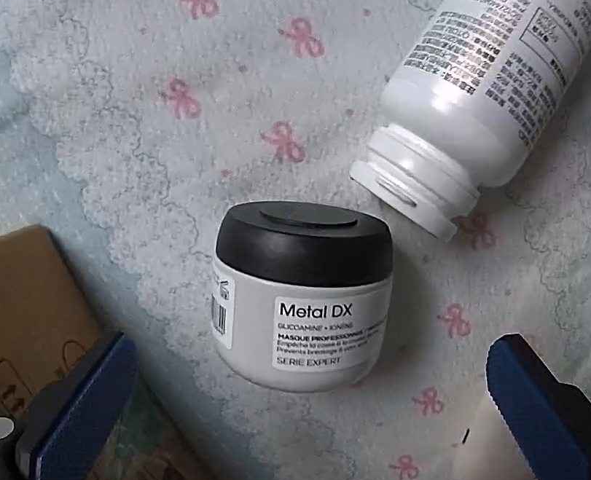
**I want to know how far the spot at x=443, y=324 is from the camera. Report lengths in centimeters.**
16.5 cm

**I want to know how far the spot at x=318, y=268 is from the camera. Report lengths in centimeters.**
11.2 cm

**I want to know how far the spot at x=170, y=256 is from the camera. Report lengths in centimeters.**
16.2 cm

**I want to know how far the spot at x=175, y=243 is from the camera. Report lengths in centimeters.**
16.0 cm

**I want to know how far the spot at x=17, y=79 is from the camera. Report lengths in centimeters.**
14.5 cm

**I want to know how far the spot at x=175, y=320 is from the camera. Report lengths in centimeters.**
16.8 cm

